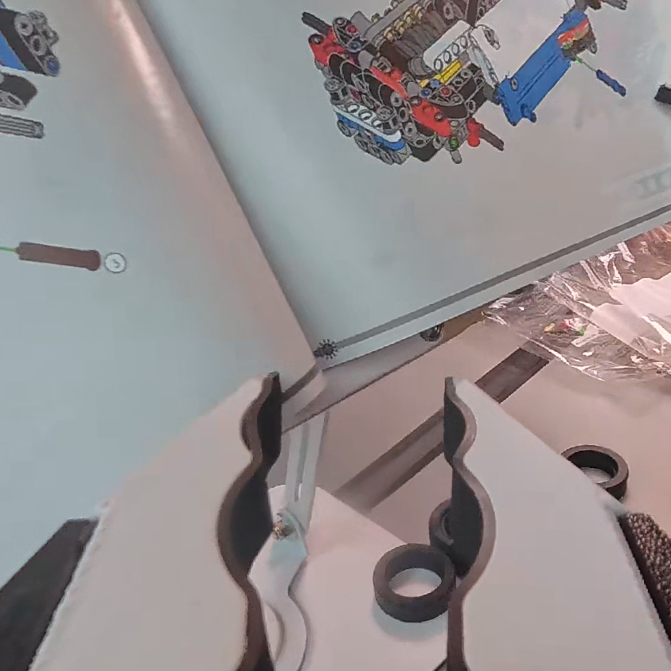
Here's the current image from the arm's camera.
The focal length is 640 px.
Check if the spot at 474,268 is closer to camera than the spot at 609,292.
1. Yes
2. No
=> 1
how far away is the spot at 303,143 from the camera in this shot
1. 204 mm
2. 112 mm
3. 371 mm
4. 62 mm
=> 1
Could you work out the distance between the spot at 526,121 and the spot at 281,241?
1. 103 mm
2. 63 mm
=> 1
Need the farther of the spot at 526,121 and the spot at 281,241 from the camera.
1. the spot at 281,241
2. the spot at 526,121
=> 2
What depth does the camera see the spot at 320,134 at?
1. 880 mm
2. 100 mm
3. 207 mm
4. 426 mm
=> 3
